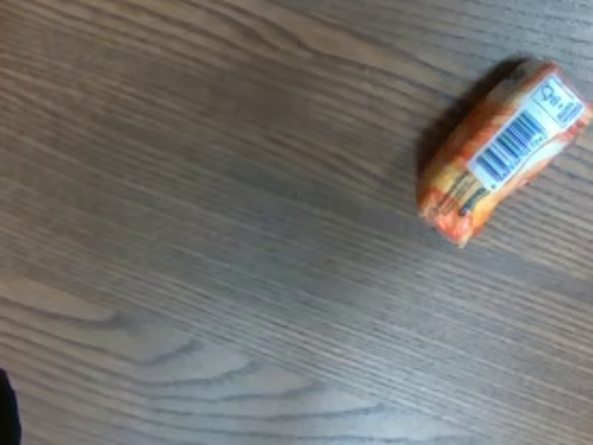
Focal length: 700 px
How far does the camera sit from the spot at pixel (93, 422)? -> 14.6 inches.
Compared with the spot at pixel (531, 426), is the spot at pixel (493, 108) farther from the camera? Yes or no? -> No.
Find the distance between the spot at pixel (135, 311) and the camera. -> 13.7 inches.
Estimate how far from the lens the spot at pixel (343, 195) is. -> 12.4 inches.
